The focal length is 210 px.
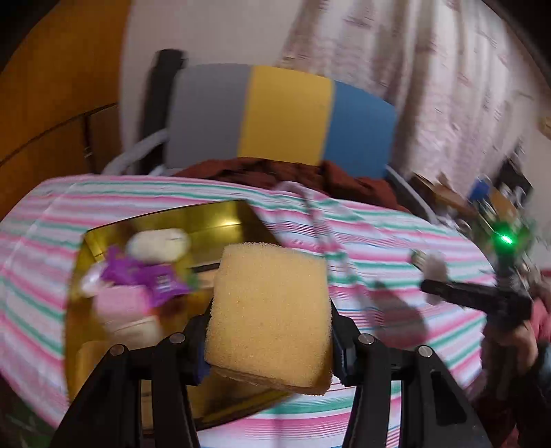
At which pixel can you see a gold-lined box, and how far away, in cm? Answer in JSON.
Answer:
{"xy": [220, 214], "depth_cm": 33.9}

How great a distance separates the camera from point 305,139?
0.89 metres

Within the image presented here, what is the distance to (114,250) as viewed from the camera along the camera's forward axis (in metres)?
0.23

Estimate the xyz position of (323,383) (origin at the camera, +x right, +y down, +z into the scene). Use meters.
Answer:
(0.022, 0.060, 0.073)

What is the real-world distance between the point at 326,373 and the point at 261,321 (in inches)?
1.46

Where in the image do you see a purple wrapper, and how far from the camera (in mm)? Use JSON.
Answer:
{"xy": [145, 279], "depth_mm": 224}

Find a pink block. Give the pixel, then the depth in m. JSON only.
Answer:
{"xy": [121, 303], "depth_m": 0.186}

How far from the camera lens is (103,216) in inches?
13.04

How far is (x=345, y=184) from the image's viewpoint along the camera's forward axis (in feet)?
2.18

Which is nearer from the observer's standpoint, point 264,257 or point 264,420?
point 264,257

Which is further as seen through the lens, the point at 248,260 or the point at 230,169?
the point at 230,169

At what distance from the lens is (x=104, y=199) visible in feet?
1.22

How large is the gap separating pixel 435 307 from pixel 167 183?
0.64 metres

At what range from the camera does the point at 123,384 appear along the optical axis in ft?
0.15

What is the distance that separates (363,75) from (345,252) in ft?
3.73

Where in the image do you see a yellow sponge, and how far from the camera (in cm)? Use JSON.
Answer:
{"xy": [272, 310], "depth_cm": 9.1}

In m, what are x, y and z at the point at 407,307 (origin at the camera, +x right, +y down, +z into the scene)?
(0.234, 0.113, 0.295)

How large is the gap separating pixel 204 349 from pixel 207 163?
0.74 meters

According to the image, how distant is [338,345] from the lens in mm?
77

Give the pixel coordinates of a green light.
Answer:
[505,238]

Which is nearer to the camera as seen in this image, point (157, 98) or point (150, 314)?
point (150, 314)

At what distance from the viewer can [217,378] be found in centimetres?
18.0
